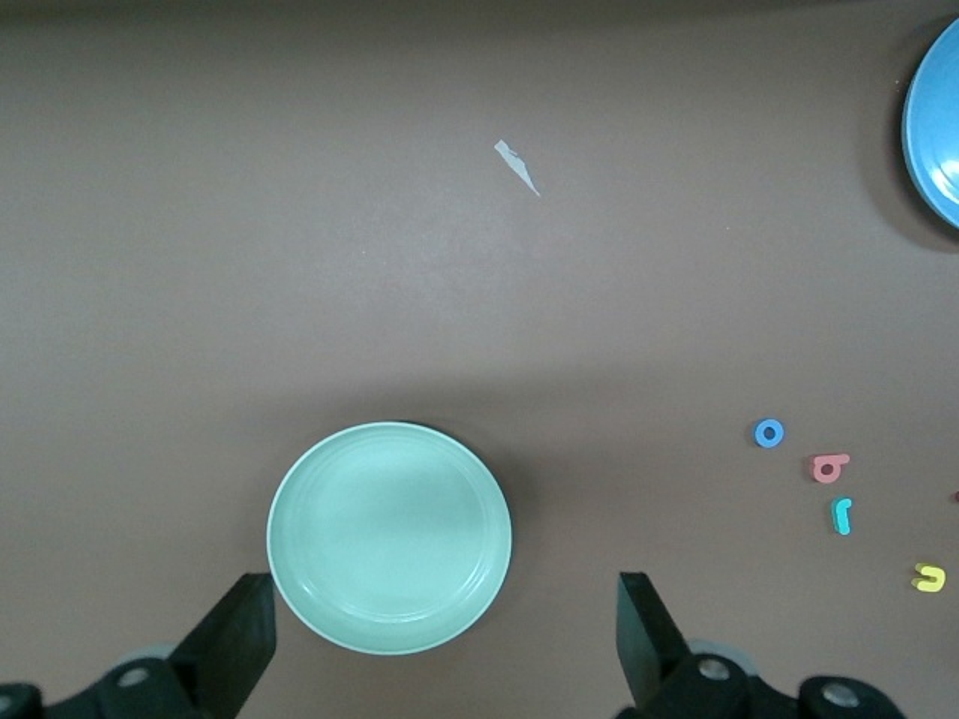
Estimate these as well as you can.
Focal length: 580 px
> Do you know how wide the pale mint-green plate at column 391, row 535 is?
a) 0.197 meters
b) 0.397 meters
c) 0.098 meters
a) 0.197 meters
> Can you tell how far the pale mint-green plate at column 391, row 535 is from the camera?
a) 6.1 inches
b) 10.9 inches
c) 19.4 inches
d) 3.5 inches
c) 19.4 inches
